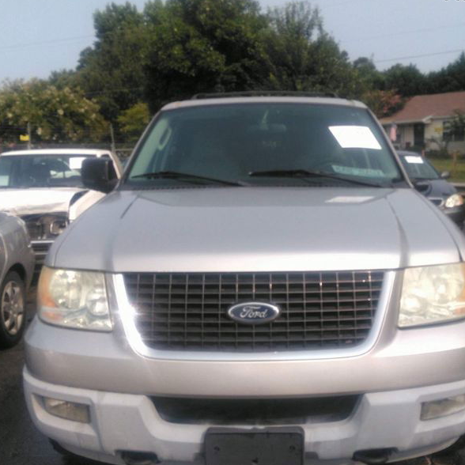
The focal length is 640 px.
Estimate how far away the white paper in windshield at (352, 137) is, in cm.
401.6
